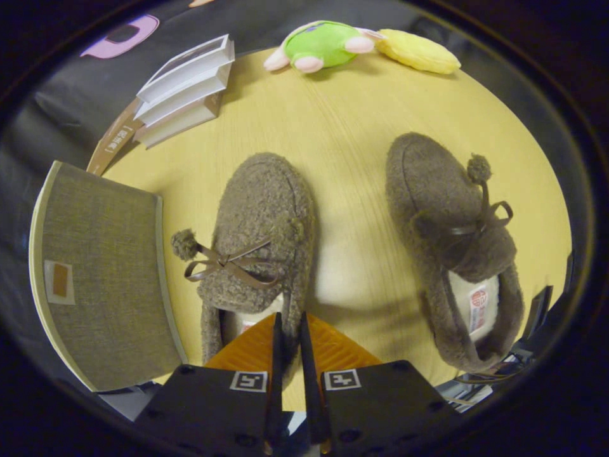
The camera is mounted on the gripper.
camera proximity the spot at (365, 125) vs the spot at (264, 216)	The spot at (264, 216)
closer to camera (the spot at (278, 138) vs the spot at (317, 256))	The spot at (317, 256)
the spot at (282, 89) distance from viewpoint	26 cm
estimated depth of the spot at (132, 251)	18 cm
